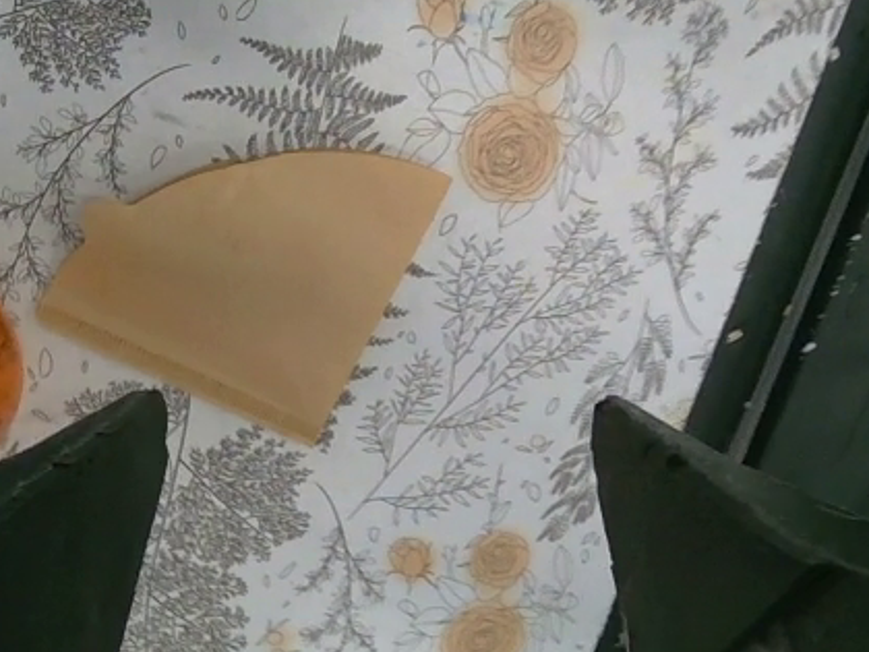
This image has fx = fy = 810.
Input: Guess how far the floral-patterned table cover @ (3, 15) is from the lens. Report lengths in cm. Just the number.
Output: 26.6
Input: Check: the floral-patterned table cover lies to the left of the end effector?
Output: Yes
